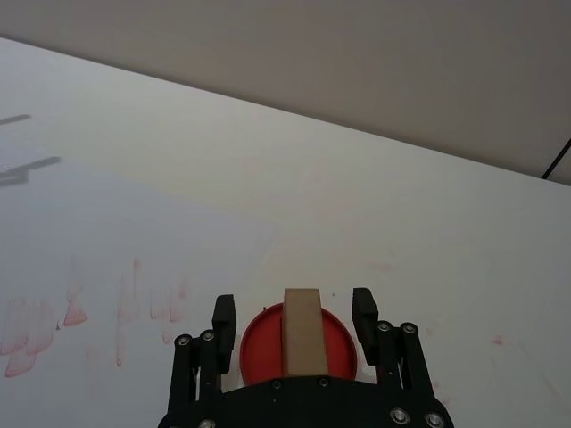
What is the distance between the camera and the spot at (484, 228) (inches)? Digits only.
12.1
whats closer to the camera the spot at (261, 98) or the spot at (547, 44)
spot at (547, 44)
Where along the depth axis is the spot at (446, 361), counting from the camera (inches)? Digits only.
8.4
